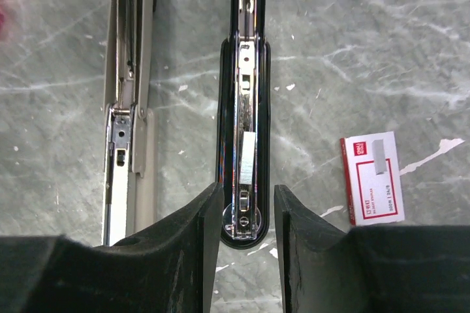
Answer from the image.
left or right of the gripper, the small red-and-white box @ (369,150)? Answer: right
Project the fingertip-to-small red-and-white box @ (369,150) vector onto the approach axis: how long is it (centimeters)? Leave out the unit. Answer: 5.8
